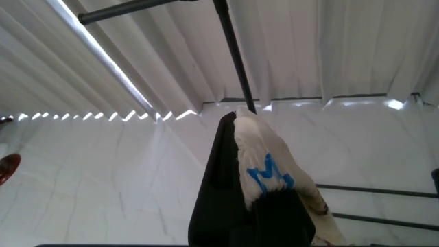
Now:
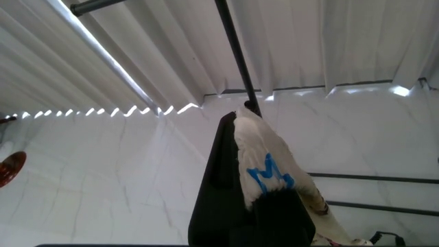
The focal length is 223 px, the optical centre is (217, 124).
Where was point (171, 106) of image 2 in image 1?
[170, 112]
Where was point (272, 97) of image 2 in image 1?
[270, 107]
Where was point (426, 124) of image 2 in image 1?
[420, 138]
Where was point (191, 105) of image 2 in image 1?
[190, 112]
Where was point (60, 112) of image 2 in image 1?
[56, 115]
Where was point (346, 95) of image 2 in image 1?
[343, 107]
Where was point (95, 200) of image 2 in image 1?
[90, 205]
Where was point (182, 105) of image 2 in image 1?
[180, 111]
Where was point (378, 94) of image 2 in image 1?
[374, 107]
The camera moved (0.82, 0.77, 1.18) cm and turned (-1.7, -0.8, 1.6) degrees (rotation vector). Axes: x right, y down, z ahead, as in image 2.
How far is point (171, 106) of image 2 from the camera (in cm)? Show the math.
In image 1: (170, 112)
Lens distortion: small
Without the rotation = (170, 112) rotated by (1.7, 0.8, -1.6) degrees = (173, 107)
Disparity in x = 173 - 171 = 2 px, too small to triangulate
Depth ≈ 186.2 cm
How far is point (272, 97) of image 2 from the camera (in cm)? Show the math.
In image 1: (270, 107)
Lens distortion: small
Without the rotation = (270, 107) rotated by (1.7, 0.8, -1.6) degrees = (273, 99)
Disparity in y = 99 - 97 = 2 px, too small to triangulate
Depth ≈ 158.1 cm
